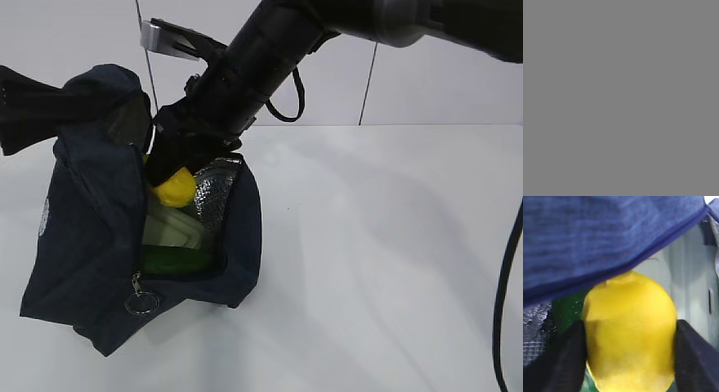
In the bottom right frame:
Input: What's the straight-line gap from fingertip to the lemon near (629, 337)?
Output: 1.9cm.
